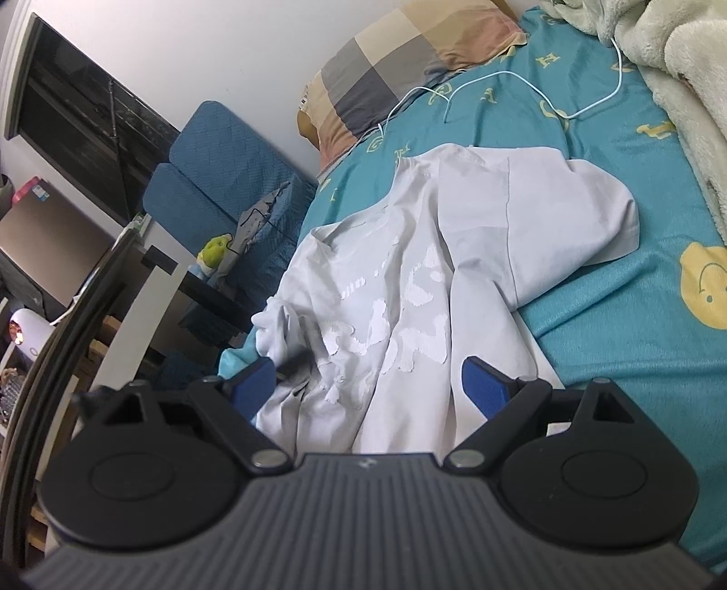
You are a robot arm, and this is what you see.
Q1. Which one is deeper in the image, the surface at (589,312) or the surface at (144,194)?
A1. the surface at (144,194)

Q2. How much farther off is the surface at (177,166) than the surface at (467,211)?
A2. 0.92 m

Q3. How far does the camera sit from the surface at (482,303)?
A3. 0.23 m

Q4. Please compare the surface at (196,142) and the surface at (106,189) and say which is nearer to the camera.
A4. the surface at (196,142)

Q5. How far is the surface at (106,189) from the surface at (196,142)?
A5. 0.91 m

